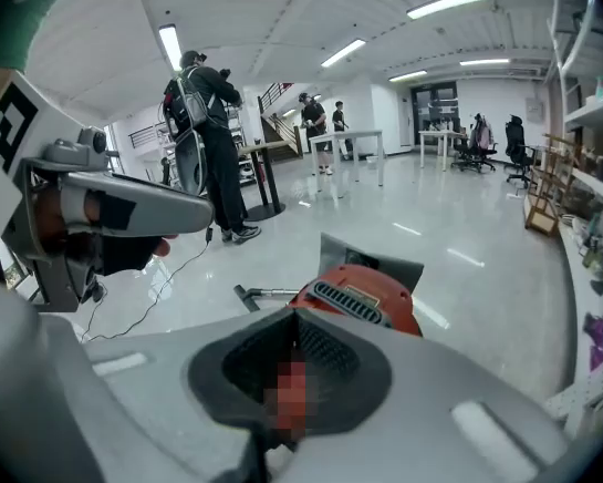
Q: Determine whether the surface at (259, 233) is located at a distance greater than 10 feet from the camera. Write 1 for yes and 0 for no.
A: 0
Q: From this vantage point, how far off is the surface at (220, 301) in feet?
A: 2.8 feet
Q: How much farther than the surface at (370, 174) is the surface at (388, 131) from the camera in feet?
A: 5.0 feet
